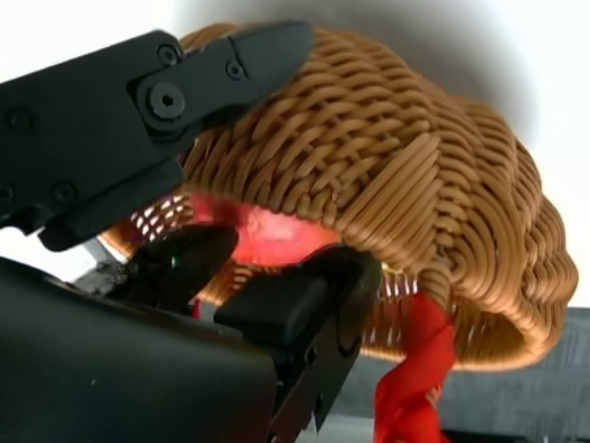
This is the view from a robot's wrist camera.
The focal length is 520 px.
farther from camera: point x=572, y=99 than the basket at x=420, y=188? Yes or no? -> Yes.
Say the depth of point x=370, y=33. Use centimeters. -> I'd say 23.3 centimeters.
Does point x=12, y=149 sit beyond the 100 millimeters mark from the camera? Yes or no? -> No.
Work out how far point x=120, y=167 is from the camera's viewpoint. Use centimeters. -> Roughly 8.4 centimeters.
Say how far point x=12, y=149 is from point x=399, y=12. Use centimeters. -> Best guess: 18.9 centimeters.
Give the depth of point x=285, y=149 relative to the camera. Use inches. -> Roughly 5.8 inches from the viewpoint.
